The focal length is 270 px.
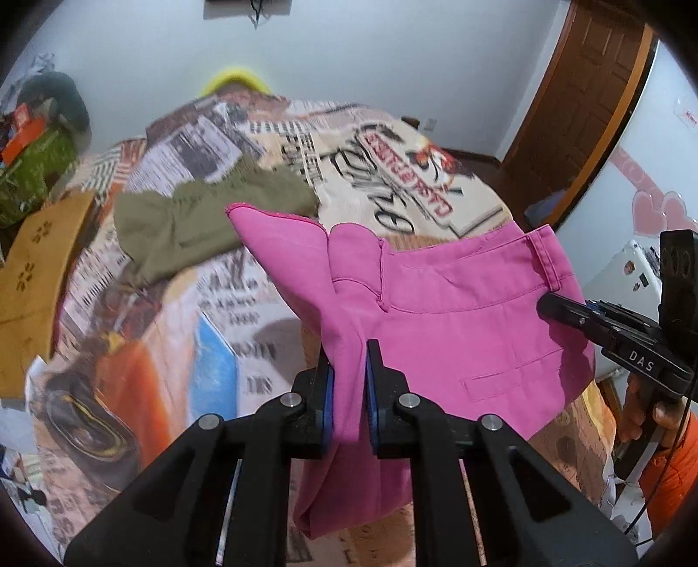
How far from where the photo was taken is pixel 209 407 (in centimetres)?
17.9

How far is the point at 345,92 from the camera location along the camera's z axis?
1241 mm

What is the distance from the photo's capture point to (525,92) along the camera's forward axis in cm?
143.1

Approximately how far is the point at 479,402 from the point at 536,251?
4.66 inches

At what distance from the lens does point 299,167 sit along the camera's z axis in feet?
1.591

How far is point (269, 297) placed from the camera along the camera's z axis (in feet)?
0.906

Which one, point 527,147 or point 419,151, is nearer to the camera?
point 419,151

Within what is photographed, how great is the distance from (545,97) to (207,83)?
230.6cm

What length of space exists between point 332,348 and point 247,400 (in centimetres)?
13.3

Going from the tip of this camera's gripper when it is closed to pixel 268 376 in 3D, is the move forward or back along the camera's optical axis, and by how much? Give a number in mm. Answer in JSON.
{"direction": "forward", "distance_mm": 79}

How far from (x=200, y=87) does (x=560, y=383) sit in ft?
5.153

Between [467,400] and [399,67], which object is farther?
[399,67]

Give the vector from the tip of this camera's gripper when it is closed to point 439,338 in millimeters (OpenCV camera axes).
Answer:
(53, -1, 20)

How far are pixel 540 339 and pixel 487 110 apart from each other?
7.105ft

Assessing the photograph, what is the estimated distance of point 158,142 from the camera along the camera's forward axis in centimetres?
43.5

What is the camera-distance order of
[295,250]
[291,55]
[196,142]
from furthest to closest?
[291,55] → [196,142] → [295,250]

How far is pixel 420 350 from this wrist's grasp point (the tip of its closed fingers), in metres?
0.042

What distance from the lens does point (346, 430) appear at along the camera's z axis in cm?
9.0

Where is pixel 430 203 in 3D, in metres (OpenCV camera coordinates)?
(0.145, -0.140, 0.455)

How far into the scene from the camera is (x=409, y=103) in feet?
4.611

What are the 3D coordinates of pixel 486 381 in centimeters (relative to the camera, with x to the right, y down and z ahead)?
(8.2, 6.0, 13.8)

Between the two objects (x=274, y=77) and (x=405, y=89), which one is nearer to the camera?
(x=274, y=77)

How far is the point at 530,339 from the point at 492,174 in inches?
88.70

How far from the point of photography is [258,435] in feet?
0.195

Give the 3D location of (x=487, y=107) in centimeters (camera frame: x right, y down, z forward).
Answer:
(105.0, -133.1, 153.6)

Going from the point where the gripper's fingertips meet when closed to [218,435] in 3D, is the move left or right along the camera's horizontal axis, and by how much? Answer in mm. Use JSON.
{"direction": "left", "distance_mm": 36}

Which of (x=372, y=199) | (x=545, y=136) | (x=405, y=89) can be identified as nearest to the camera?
(x=372, y=199)
